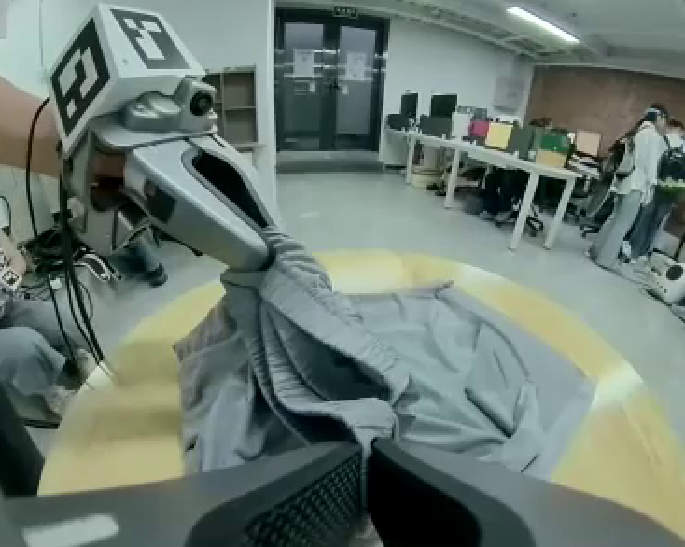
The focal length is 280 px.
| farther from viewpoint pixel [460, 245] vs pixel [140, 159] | Pixel [460, 245] |
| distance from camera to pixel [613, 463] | 0.5 feet |
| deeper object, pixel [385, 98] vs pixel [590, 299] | Pixel [385, 98] |
